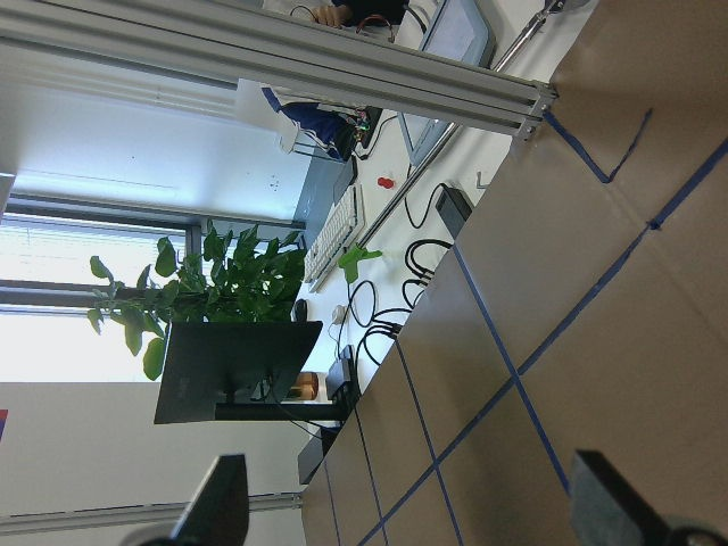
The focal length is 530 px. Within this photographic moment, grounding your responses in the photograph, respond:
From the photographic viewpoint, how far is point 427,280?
95.6cm

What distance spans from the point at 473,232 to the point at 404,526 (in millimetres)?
512

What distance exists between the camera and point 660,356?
47.7 centimetres

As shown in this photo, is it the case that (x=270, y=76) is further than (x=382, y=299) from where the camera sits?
No

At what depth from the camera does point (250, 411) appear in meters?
1.263

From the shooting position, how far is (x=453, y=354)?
78.9cm

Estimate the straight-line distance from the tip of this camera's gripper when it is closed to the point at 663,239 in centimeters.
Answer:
42.3

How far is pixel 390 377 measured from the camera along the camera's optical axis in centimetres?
97.8

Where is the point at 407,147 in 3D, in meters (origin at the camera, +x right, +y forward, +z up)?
(0.084, 1.079, 0.256)

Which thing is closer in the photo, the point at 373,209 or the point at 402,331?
the point at 402,331

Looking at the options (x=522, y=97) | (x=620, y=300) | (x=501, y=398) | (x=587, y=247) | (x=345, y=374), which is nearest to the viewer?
(x=620, y=300)

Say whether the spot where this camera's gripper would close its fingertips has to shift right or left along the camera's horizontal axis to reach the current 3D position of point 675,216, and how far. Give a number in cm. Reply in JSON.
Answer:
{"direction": "right", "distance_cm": 26.5}

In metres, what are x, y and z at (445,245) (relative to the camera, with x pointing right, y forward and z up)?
(0.130, 0.870, 0.046)

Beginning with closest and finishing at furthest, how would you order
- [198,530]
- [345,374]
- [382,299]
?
1. [198,530]
2. [382,299]
3. [345,374]

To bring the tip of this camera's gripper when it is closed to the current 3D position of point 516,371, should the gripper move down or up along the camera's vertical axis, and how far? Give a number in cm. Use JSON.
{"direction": "down", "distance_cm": 6.4}

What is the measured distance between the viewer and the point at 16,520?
125.0cm

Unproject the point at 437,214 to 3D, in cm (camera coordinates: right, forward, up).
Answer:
(13.5, 100.8, 11.2)

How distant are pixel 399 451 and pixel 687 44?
2.376 ft

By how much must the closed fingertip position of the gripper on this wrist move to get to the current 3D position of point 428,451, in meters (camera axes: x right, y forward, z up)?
(0.086, 0.675, -0.223)

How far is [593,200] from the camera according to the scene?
562 millimetres

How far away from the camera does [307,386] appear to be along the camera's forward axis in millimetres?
1526

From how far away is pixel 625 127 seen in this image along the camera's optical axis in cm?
52.9

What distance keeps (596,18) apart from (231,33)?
388mm

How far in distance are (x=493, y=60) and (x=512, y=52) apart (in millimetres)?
95

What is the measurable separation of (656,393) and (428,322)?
41.9 cm

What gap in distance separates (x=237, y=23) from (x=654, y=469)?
553 mm

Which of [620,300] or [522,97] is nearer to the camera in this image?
[620,300]
